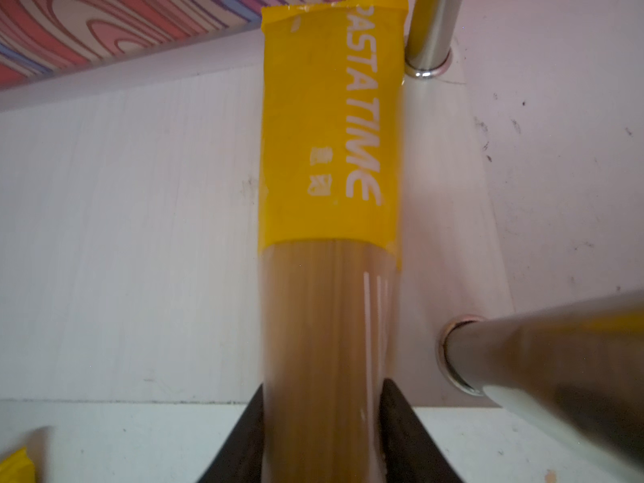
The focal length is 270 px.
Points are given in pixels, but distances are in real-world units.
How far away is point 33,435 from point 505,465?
0.34 metres

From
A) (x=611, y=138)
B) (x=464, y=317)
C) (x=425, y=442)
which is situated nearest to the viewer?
(x=425, y=442)

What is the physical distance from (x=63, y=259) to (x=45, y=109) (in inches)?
5.03

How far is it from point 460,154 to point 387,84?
5.2 cm

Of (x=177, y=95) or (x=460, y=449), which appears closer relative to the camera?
(x=460, y=449)

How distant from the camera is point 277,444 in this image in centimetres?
8.3

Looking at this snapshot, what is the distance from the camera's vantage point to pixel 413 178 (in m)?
0.15

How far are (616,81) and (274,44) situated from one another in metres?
0.26

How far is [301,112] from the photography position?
0.432 feet

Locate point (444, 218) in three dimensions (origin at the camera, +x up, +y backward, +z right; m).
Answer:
(0.011, -0.137, 0.062)

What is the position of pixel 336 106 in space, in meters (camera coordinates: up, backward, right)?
(0.060, -0.129, 0.007)

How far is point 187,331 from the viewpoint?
0.14m

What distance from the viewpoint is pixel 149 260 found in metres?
0.16

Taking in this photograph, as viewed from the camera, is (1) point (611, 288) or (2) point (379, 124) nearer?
(2) point (379, 124)

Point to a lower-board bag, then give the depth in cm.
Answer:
(328, 146), 12.3 cm

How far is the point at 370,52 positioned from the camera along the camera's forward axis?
0.14 metres

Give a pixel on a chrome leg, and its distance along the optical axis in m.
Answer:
(427, 37), 0.145 m

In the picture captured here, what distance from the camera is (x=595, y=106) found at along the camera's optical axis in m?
0.21

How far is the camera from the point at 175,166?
17.5 centimetres
